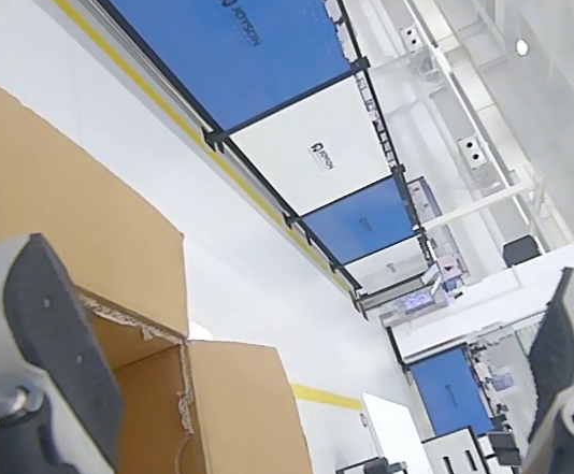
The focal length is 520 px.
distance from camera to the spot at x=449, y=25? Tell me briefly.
About 7.55 metres from the camera.

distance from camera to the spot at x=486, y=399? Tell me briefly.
About 6.26 metres from the camera.

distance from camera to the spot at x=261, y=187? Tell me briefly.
About 4.04 metres from the camera.

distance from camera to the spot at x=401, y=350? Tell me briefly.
About 6.60 metres from the camera.

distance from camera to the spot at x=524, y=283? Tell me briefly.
About 6.07 metres from the camera.

